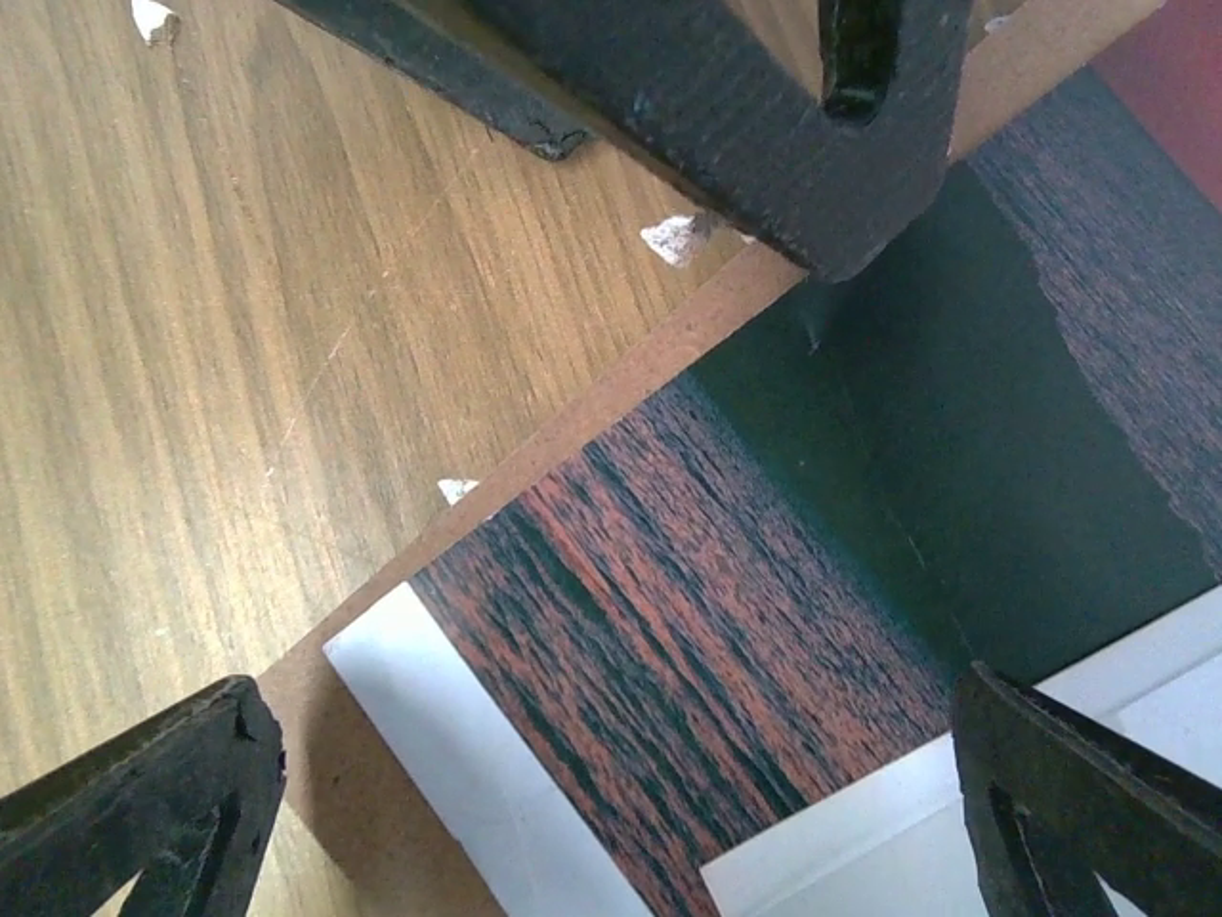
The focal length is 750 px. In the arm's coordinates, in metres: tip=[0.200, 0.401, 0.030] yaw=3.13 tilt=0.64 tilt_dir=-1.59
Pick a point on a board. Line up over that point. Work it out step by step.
Board: pixel (327, 669)
Where the gripper would land: (617, 705)
Offset right in the image ≈ -0.042 m
Offset up in the image ≈ 0.006 m
Image right, in the arm's axes = (cos(yaw), sin(yaw)) = (cos(3.13), sin(3.13)) = (-1.000, 0.012)
Image up, in the arm's axes = (-sin(yaw), cos(yaw)) = (-0.012, -1.000)
Move = offset right × image right + offset up × image up = -0.042 × (-1.000, 0.012) + 0.006 × (-0.012, -1.000) = (0.042, -0.007) m
New position = tip + move = (0.200, 0.401) + (0.042, -0.007) = (0.242, 0.394) m
Distance to move = √(0.042² + (-0.007)²) = 0.043 m
Lined up before moving (within 0.02 m)? 0.043 ≥ 0.02, so no
